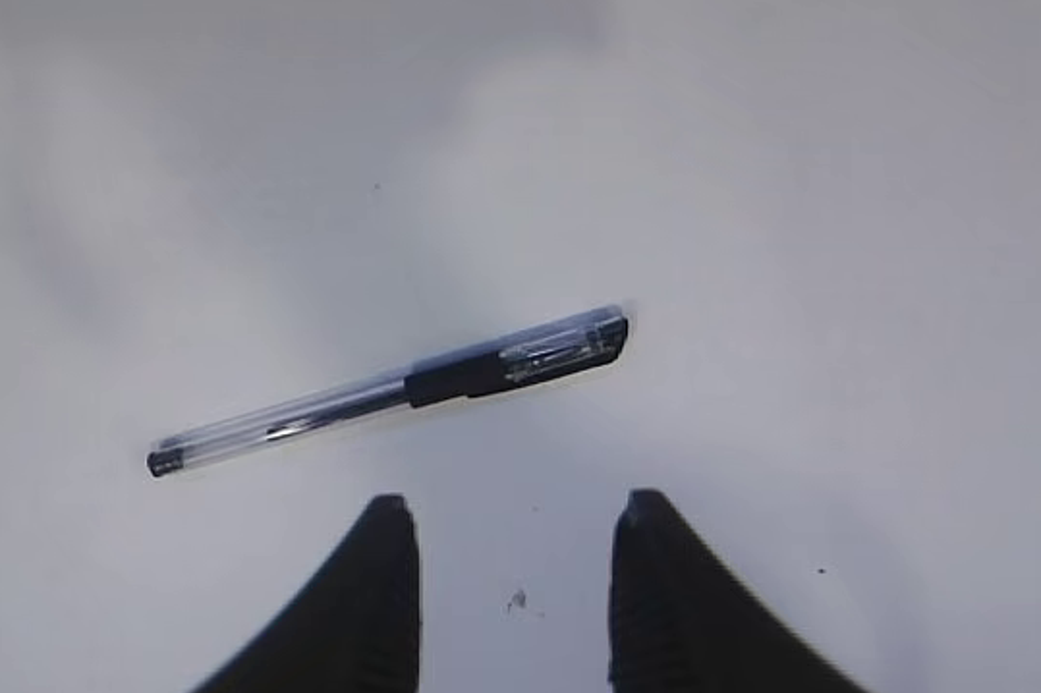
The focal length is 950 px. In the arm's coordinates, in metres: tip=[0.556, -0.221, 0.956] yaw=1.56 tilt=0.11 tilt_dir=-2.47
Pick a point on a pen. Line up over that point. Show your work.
Pen: at (584, 340)
Going straight down, the gripper lands at: (536, 224)
Error right in the image ≈ 0.014 m
Error up in the image ≈ -0.033 m
Image right, in the arm's axes = (cos(yaw), sin(yaw)) = (cos(1.56), sin(1.56)) = (0.011, 1.000)
Image up, in the arm's axes = (-sin(yaw), cos(yaw)) = (-1.000, 0.011)
Move = error right × image right + error up × image up = 0.014 × (0.011, 1.000) + (-0.033) × (-1.000, 0.011) = (0.033, 0.014) m
Goal = tip + move = (0.556, -0.221) + (0.033, 0.014) = (0.589, -0.207) m
Length of the move = √(0.033² + 0.014²) = 0.036 m
Already lined up (within 0.02 m)? 0.036 ≥ 0.02, so no
